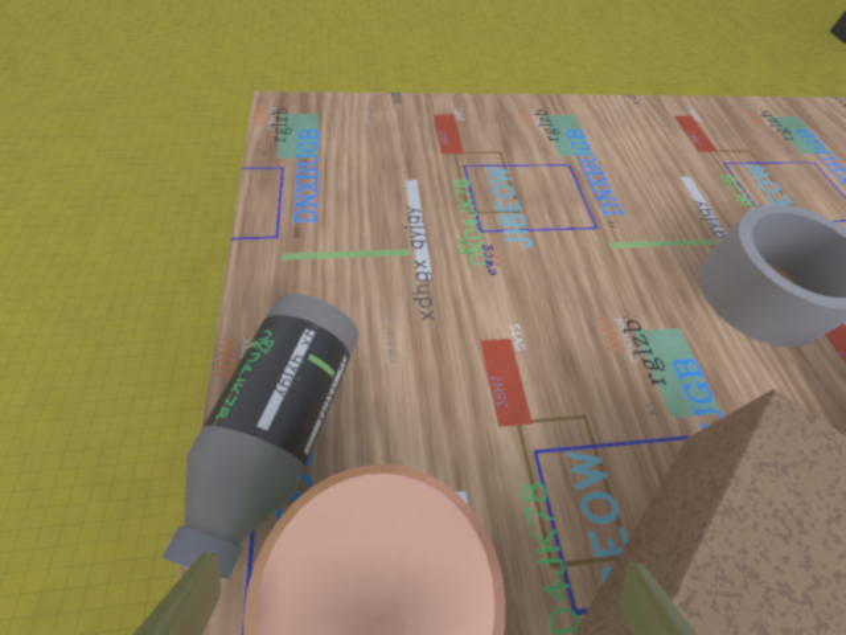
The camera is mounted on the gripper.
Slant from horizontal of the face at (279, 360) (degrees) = 2
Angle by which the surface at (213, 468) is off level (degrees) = 29
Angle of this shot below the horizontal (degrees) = 56
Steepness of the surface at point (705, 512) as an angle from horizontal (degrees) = 89
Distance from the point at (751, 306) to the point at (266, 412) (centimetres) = 32
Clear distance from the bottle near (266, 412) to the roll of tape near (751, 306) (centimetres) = 26
